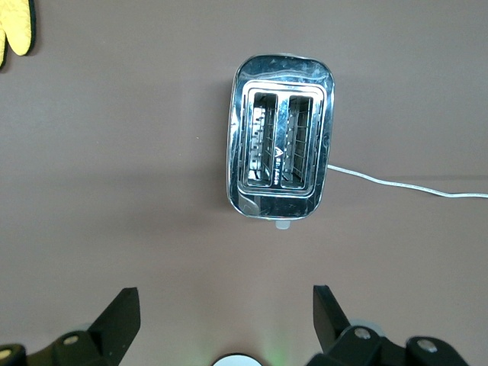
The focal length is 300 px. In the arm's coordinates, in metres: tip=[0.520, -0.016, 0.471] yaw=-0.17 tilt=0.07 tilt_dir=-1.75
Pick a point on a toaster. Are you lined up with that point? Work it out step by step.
Toaster: at (280, 148)
Going straight down, the gripper lands at: (236, 187)
Error right in the image ~ 0.067 m
Error up in the image ~ 0.059 m
Image right, in the arm's axes = (cos(yaw), sin(yaw)) = (cos(-0.17), sin(-0.17)) = (0.986, -0.169)
Image up, in the arm's axes = (-sin(yaw), cos(yaw)) = (0.169, 0.986)
Move = error right * image right + error up * image up = 0.067 * (0.986, -0.169) + 0.059 * (0.169, 0.986) = (0.076, 0.047) m
Target = tip + move = (0.520, -0.016) + (0.076, 0.047) = (0.596, 0.031) m
Length of the move = sqrt(0.076**2 + 0.047**2) = 0.089 m
Lined up (within 0.02 m)? 0.089 >= 0.02, so no
